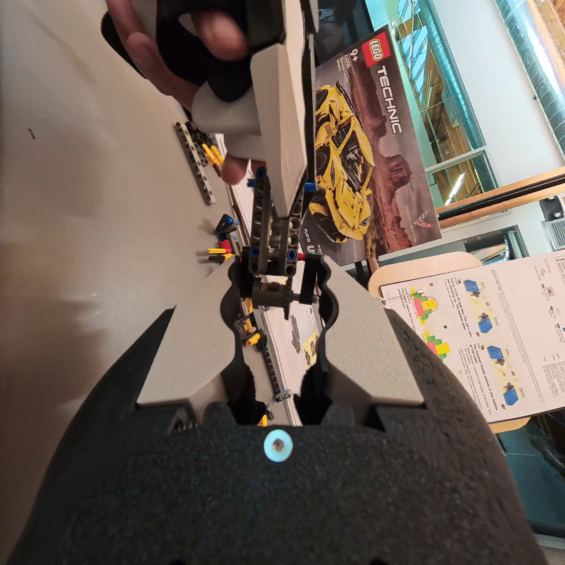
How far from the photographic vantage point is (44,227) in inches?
5.12

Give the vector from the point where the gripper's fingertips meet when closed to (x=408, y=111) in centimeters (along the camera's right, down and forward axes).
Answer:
(22.5, -29.0, 26.9)

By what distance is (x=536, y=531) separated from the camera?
0.49m

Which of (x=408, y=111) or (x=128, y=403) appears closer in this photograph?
(x=128, y=403)

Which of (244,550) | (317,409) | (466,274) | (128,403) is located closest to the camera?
(244,550)

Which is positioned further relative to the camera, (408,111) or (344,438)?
(408,111)

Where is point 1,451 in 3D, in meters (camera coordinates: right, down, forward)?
(-0.116, 0.070, 0.098)

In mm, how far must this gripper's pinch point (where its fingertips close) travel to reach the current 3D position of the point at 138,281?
105

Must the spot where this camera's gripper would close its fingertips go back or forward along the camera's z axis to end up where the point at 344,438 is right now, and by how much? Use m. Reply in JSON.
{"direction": "back", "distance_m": 0.102}

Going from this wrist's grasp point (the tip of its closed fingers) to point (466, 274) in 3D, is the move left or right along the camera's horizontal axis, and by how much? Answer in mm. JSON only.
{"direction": "right", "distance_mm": 375}

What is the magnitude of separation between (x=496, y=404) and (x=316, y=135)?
0.61 meters

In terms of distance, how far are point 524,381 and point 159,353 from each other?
24.93 inches

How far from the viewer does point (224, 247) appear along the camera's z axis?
0.26m

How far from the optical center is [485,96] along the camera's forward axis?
3205 mm

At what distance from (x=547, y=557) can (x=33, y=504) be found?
5180 millimetres

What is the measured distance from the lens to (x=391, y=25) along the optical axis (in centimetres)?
418.2

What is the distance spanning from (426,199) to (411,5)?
20.165 feet

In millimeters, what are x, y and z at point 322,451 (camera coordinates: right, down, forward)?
(8, 35, 49)

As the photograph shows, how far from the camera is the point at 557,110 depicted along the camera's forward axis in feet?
7.54

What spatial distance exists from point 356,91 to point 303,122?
17.63 inches

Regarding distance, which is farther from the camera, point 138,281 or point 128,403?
point 138,281

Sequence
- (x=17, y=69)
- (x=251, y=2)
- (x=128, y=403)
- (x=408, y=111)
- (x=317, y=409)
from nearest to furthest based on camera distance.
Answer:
1. (x=128, y=403)
2. (x=251, y=2)
3. (x=17, y=69)
4. (x=317, y=409)
5. (x=408, y=111)

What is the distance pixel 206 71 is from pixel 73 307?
0.464ft

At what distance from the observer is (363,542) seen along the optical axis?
3.8 cm

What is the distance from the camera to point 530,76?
8.138ft

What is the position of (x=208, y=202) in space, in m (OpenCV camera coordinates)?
(-0.082, -0.089, 0.264)

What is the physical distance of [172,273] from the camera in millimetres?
200
